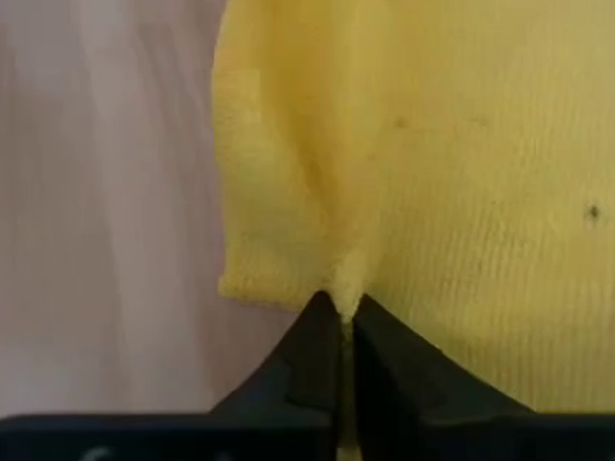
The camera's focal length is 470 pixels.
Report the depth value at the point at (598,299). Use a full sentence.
In camera coordinates, the point at (598,299) has a depth of 9.7 cm.
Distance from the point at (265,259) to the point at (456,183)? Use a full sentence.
The actual distance between the point at (456,183) and the point at (265,259) is close to 4.7 cm.
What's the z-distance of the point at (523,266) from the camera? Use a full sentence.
The point at (523,266) sits 10.0 cm from the camera.
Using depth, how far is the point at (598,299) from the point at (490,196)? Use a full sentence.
The 3D distance between the point at (598,299) and the point at (490,196) comes to 3.1 cm.
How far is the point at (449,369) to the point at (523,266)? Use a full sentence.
The point at (449,369) and the point at (523,266) are 4.3 cm apart.
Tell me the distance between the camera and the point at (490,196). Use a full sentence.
Looking through the camera, the point at (490,196) is about 10.3 cm away.
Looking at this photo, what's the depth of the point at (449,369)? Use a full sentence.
The point at (449,369) lies at roughly 6.8 cm from the camera.
